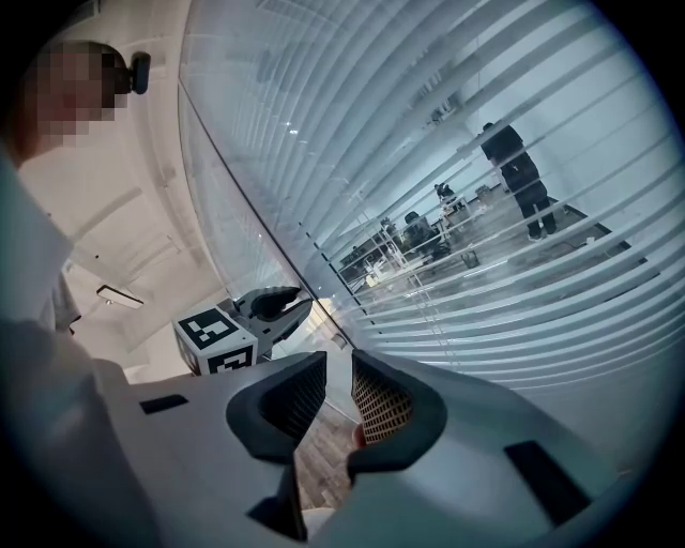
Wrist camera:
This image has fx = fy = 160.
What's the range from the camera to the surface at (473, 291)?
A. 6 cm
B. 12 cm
B
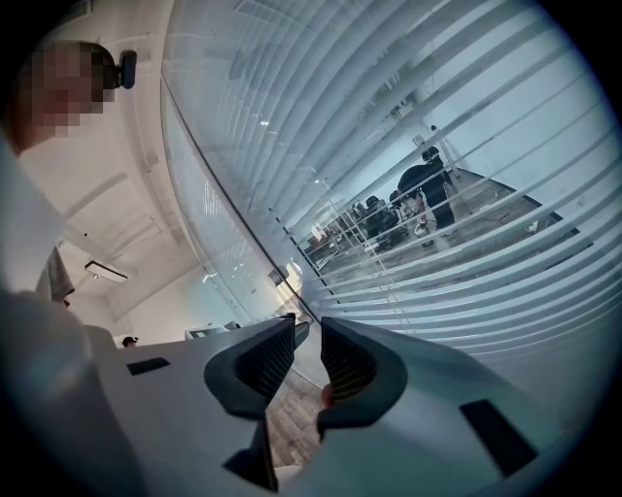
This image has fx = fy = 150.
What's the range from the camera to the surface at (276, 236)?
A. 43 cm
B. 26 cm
B
